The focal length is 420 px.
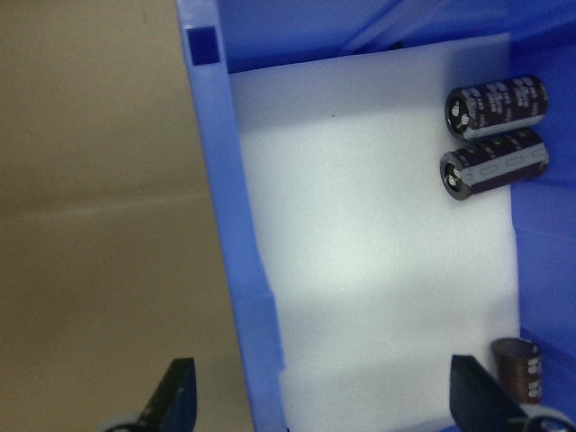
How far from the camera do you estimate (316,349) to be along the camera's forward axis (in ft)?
0.85

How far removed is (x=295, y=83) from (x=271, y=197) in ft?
0.22

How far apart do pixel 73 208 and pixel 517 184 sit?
0.885 feet

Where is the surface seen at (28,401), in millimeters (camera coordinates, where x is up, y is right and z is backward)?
(-120, -169, -265)

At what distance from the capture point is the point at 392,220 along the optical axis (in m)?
0.25

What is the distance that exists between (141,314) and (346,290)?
0.429 feet

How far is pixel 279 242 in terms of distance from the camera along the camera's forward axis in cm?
24.9

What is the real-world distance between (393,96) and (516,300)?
0.16 m

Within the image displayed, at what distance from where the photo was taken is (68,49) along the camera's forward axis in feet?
0.77

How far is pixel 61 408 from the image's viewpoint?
0.881ft

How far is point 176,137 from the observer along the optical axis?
25.2 cm

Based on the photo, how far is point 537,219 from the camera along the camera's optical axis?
244 mm

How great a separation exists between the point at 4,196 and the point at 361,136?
213 millimetres

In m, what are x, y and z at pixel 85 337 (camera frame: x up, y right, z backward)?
(-0.078, -0.130, -0.263)

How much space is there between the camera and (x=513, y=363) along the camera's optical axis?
256mm

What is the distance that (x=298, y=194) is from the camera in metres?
0.25

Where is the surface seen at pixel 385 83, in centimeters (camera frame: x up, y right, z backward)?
(7.6, 5.4, -24.0)

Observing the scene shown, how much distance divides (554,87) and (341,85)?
11.2 cm
